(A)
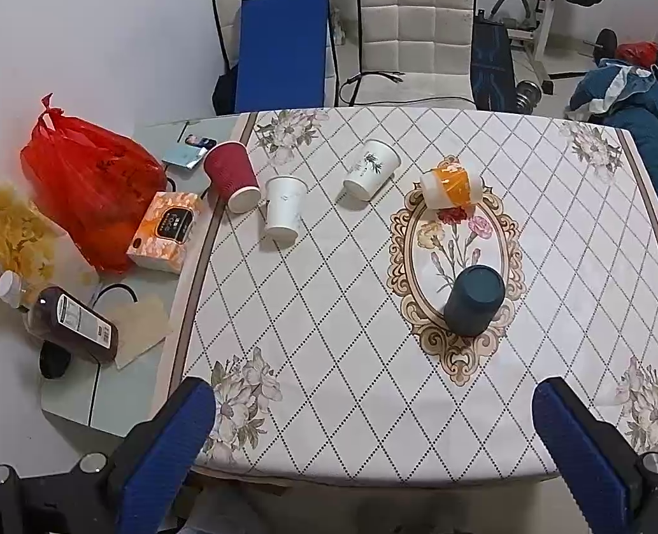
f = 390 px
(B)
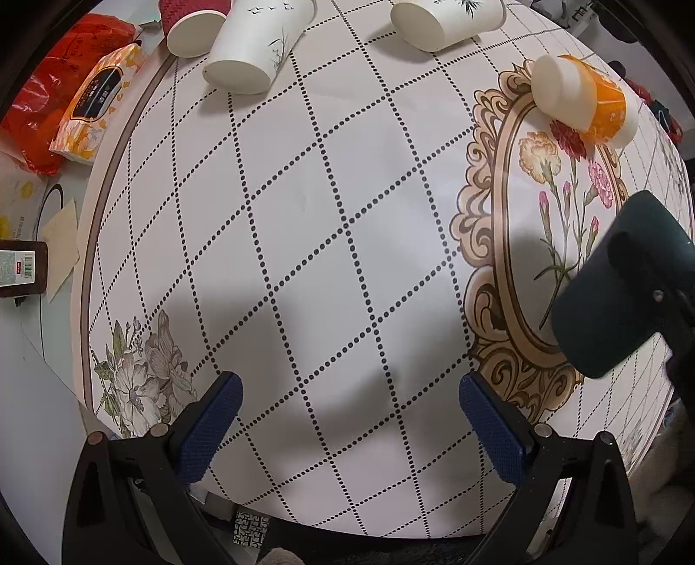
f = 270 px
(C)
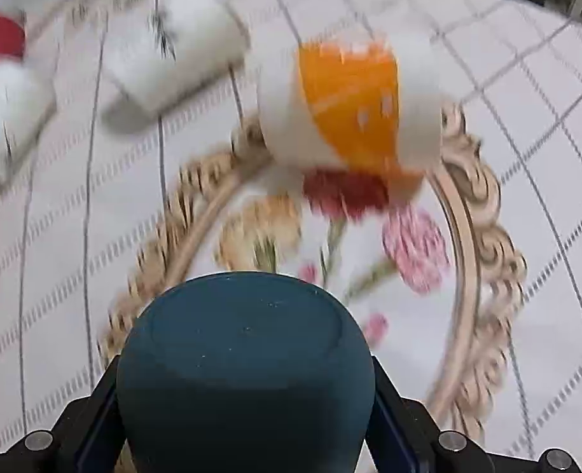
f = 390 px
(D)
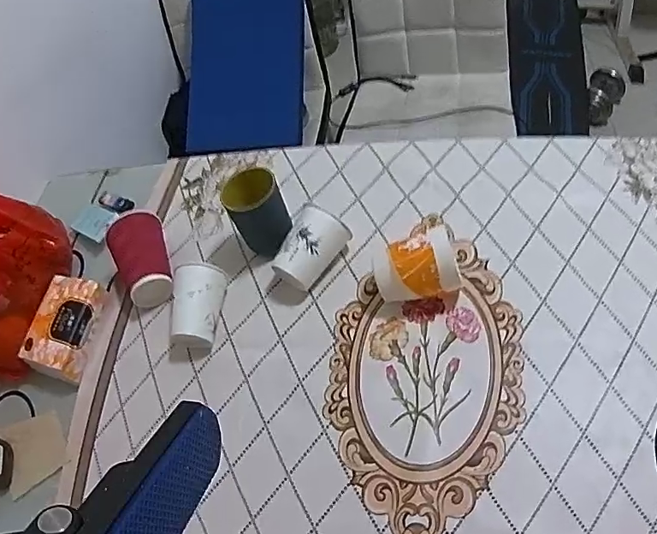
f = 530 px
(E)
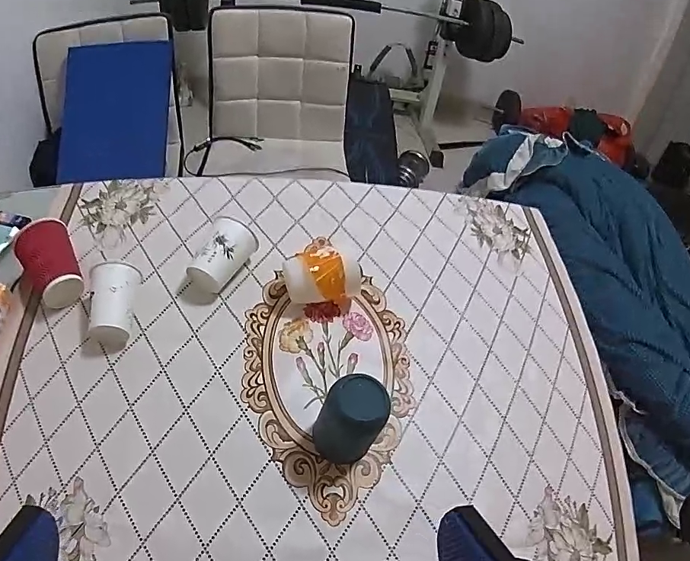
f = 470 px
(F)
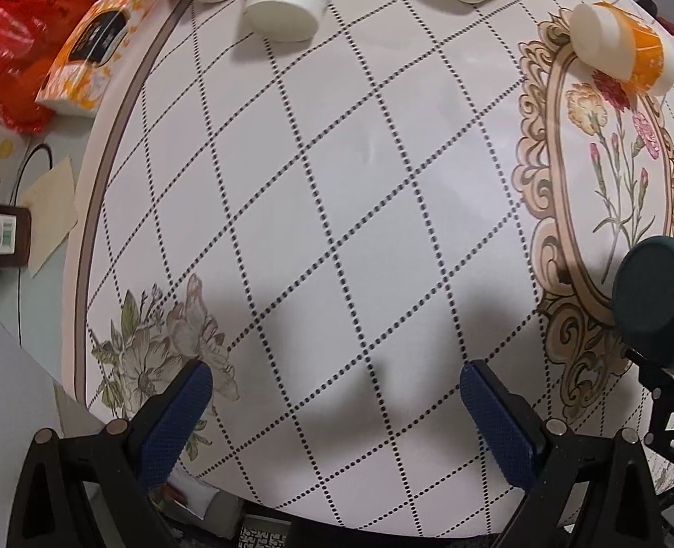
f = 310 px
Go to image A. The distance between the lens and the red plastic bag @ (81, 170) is 549 millimetres.
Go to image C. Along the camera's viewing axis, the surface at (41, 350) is 172 millimetres out.
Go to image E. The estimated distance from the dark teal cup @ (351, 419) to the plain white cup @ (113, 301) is 314 millimetres.
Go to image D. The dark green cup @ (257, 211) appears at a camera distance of 616 millimetres.
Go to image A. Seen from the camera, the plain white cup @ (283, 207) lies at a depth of 593 millimetres.
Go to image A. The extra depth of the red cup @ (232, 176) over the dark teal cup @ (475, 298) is 201 millimetres.
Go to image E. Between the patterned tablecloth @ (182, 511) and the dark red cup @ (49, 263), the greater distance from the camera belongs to the dark red cup.
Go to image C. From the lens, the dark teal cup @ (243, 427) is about 71 millimetres away.
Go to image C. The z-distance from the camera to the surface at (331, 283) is 175 millimetres.
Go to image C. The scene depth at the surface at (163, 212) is 198 millimetres.
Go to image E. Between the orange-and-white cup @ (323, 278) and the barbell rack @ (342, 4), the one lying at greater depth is the barbell rack.
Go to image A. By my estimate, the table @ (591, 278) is 521 millimetres from the camera.
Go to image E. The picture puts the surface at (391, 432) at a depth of 526 millimetres.
